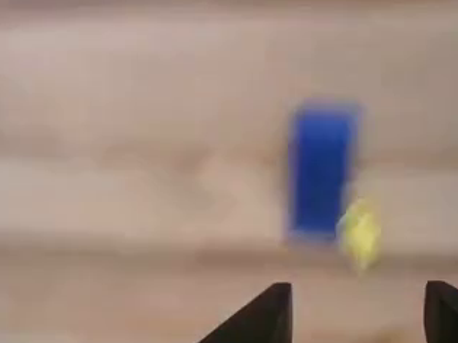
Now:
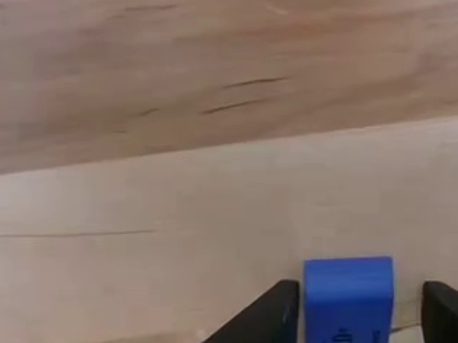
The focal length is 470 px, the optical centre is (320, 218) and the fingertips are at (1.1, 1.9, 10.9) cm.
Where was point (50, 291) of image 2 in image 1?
[121, 110]
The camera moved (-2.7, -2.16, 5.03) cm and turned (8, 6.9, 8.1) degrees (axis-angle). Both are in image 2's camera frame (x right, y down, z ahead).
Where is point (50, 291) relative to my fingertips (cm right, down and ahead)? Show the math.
In image 1: (121, 110)
Lens distortion: small
Corrected for the turn = (121, 110) rotated by (-8, -6.9, -8.1) degrees = (45, 207)
Shift in y = 207 - 291 = -84 px
Pixels from centre = 207 - 218 = -11 px
Depth = (focal length × move down - pixels from centre × move ahead) / shift = (470 × (-2.16) - (-11) × 5.03) / (-84) = (-1015.2 - (-55.33)) / (-84) = -959.87 / (-84) = 11.4 cm
Right of the camera = (x - centre x) × depth / focal length = (50 - 320) × 11.4 / 470 = -6.5 cm
Down from the camera = (y - centre y) × depth / focal length = (291 - 218) × 11.4 / 470 = 1.8 cm
Offset = (right, down, depth) - fingertips = (-6.5, 1.8, 11.4) - (1.1, 1.9, 10.9) = (-7.6, -0.1, 0.5) cm
Between the fingers? no
